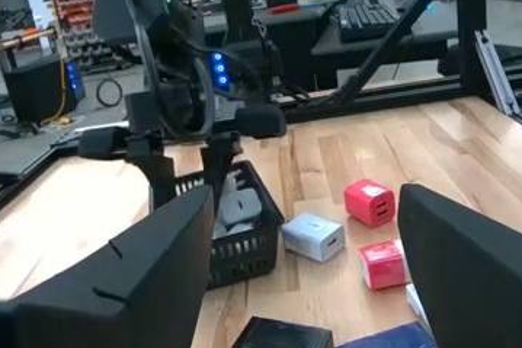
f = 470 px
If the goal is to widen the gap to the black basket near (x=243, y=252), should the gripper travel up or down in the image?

Up

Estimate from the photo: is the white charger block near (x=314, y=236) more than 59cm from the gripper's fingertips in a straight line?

No

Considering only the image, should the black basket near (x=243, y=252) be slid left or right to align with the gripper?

Right

